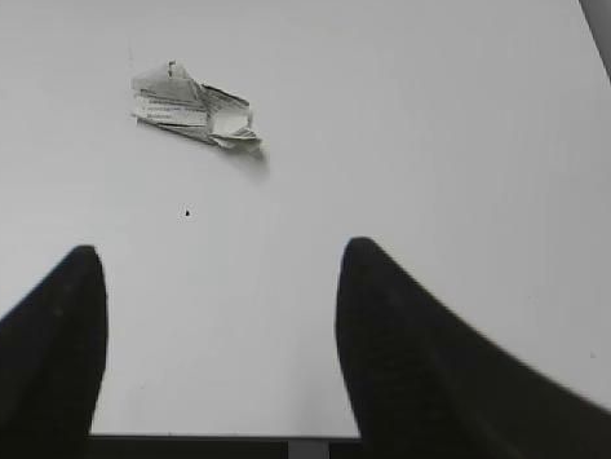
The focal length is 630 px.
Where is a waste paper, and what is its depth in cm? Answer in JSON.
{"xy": [194, 109], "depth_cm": 38.6}
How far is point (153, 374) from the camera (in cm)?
31.6
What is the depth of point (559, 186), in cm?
37.9
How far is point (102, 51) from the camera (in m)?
0.423
